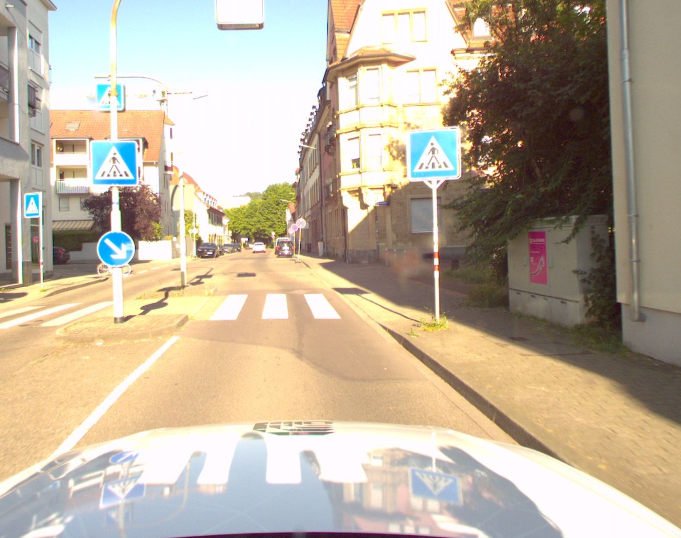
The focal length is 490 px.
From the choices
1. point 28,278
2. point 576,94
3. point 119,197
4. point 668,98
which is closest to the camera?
point 668,98

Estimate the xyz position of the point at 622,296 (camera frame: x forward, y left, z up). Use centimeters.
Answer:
(632, -332, -31)

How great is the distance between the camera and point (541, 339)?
22.9 ft

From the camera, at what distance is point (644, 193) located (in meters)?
5.85

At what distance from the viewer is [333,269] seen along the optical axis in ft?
78.2

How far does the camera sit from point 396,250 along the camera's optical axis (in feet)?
86.0

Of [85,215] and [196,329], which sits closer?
[196,329]

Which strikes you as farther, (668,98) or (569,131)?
(569,131)

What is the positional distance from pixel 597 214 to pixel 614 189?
3.85ft

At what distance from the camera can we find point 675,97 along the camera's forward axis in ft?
17.5

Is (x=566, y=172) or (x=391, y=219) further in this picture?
(x=391, y=219)

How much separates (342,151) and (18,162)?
15698 mm

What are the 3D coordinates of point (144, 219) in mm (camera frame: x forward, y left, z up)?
(42669, 18066, 4413)

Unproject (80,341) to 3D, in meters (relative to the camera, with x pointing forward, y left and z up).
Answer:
(7.15, 4.02, -1.10)

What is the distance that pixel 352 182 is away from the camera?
2628cm

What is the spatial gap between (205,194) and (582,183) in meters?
73.4

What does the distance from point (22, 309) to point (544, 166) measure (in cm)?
1293

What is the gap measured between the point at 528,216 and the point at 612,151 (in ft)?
7.86

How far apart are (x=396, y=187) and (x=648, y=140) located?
20.5 meters

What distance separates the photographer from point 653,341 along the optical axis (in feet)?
19.5

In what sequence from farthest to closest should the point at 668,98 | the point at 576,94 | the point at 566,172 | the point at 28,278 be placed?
the point at 28,278 → the point at 566,172 → the point at 576,94 → the point at 668,98

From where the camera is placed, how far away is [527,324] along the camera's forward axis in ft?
26.2

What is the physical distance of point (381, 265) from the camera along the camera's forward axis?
23.8m
